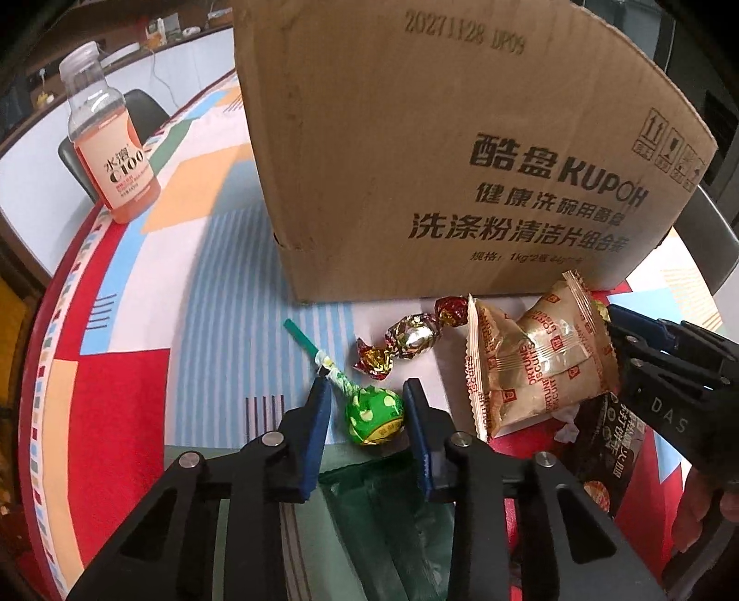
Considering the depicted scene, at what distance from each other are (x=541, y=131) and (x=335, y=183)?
70 millimetres

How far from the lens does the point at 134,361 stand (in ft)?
0.423

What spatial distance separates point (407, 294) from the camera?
143 mm

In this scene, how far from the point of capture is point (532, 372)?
99 millimetres

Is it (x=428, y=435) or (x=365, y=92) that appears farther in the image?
(x=428, y=435)

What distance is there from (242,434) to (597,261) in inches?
8.35

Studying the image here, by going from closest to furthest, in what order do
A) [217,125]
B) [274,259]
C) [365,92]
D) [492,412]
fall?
1. [365,92]
2. [492,412]
3. [274,259]
4. [217,125]

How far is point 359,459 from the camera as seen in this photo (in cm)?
11.3

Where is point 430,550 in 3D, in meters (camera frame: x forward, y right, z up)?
(0.084, 0.026, -0.096)

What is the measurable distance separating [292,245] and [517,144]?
89mm

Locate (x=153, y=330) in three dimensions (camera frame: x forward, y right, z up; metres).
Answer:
(0.140, -0.132, -0.010)

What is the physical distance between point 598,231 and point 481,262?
68mm

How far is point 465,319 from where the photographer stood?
0.132m

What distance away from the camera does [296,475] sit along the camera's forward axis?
0.222ft

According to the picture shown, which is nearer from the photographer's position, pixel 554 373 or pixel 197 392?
pixel 554 373

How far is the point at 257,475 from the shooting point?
0.062m

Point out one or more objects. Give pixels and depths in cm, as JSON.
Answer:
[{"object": "gold foil candy", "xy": [410, 337], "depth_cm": 12.4}, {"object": "stick", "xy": [319, 356], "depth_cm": 13.5}, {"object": "dark green sachet", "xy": [383, 517], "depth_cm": 9.2}, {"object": "green lollipop", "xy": [375, 416], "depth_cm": 10.5}, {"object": "KUPOH cardboard box", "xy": [462, 153], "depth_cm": 7.4}]

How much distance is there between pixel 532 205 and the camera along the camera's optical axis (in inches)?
3.61
